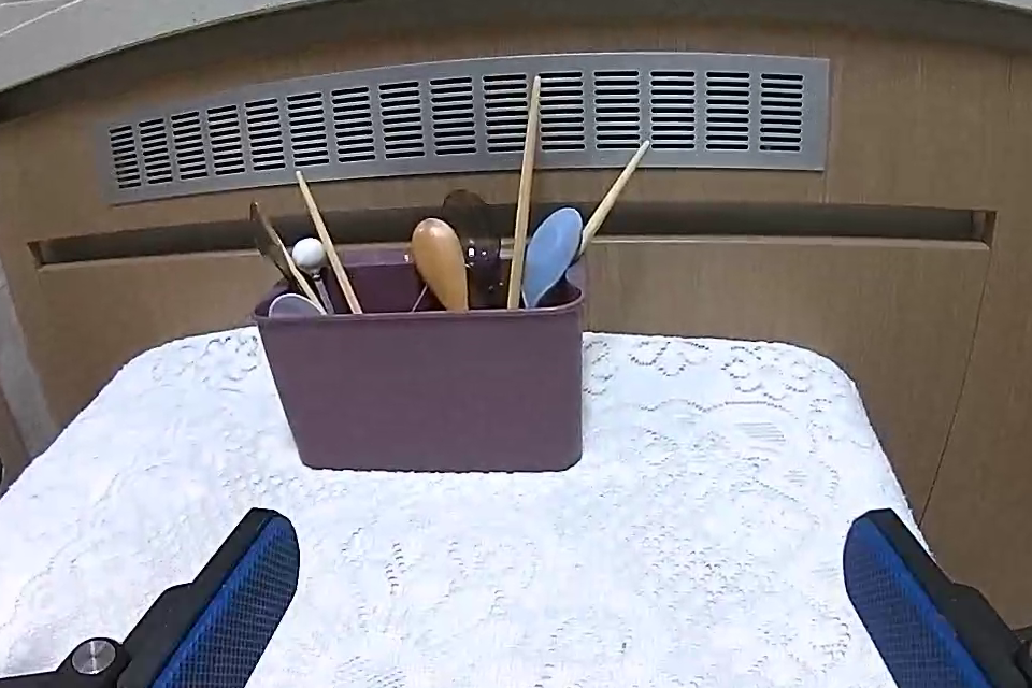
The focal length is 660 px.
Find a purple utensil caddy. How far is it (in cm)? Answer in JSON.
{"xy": [387, 388], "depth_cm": 35.3}
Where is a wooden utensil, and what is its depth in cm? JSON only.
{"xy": [320, 228], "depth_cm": 40.2}
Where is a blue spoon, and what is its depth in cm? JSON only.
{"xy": [554, 247], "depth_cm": 38.2}
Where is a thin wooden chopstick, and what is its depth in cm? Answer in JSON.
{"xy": [631, 165], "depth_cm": 40.5}
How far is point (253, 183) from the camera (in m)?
0.47
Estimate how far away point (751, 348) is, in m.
0.48
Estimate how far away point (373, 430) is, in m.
0.37
